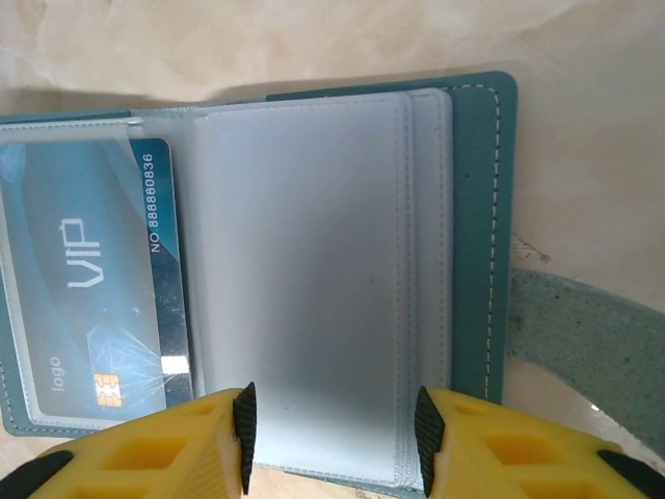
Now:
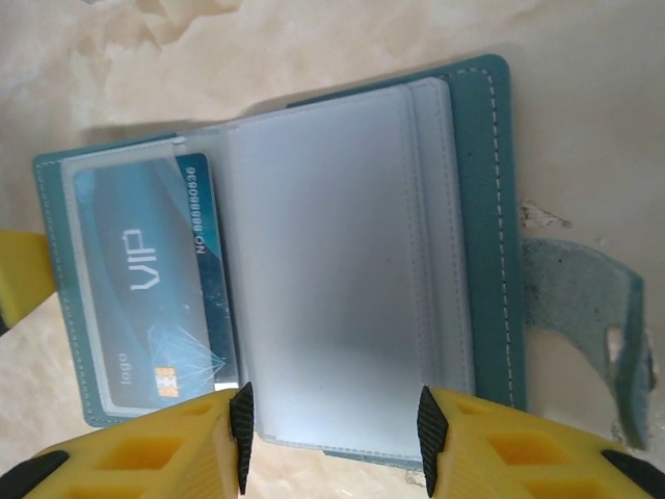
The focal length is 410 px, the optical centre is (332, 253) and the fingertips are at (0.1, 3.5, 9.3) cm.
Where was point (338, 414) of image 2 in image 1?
[305, 435]
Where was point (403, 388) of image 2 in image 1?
[376, 413]
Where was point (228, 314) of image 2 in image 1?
[184, 321]
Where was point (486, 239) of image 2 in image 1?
[476, 268]
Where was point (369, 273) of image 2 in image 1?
[348, 293]
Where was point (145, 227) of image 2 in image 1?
[89, 217]
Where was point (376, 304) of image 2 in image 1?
[354, 325]
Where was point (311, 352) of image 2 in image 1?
[278, 370]
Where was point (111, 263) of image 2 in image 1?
[44, 255]
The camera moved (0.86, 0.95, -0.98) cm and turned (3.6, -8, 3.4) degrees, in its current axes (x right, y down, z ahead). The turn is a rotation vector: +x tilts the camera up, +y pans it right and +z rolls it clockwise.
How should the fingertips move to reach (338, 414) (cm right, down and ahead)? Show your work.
Match in image 1: (305, 435)
Lens distortion: small
Corrected for the turn = (305, 435) rotated by (-3.6, 8, -3.4) degrees = (374, 467)
Shift in y = 467 - 414 = 53 px
Pixels from centre = 467 - 253 = 214 px
Depth = (focal length * move down - pixels from centre * move ahead) / shift = (410 * 0.95 - 214 * (-0.98)) / 53 = (389.5 - (-209.72)) / 53 = 599.22 / 53 = 11.3 cm
Right of the camera = (x - centre x) * depth / focal length = (338 - 332) * 11.3 / 410 = 0.2 cm
Down from the camera = (y - centre y) * depth / focal length = (414 - 253) * 11.3 / 410 = 4.4 cm
Offset = (right, down, depth) - fingertips = (0.2, 4.4, 11.3) - (0.1, 3.5, 9.3) = (0.1, 0.9, 2.0) cm
If I closed now, would that point be between the fingertips? maybe
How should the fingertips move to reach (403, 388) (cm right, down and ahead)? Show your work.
Match in image 1: (376, 413)
Lens distortion: small
Corrected for the turn = (376, 413) rotated by (-3.6, 8, -3.4) degrees = (448, 444)
Shift in y = 444 - 388 = 56 px
Pixels from centre = 444 - 253 = 191 px
Depth = (focal length * move down - pixels from centre * move ahead) / shift = (410 * 0.95 - 191 * (-0.98)) / 56 = (389.5 - (-187.18)) / 56 = 576.68 / 56 = 10.3 cm
Right of the camera = (x - centre x) * depth / focal length = (403 - 332) * 10.3 / 410 = 1.8 cm
Down from the camera = (y - centre y) * depth / focal length = (388 - 253) * 10.3 / 410 = 3.4 cm
Offset = (right, down, depth) - fingertips = (1.8, 3.4, 10.3) - (0.1, 3.5, 9.3) = (1.7, -0.1, 1.0) cm
If I closed now, would that point be between the fingertips? maybe
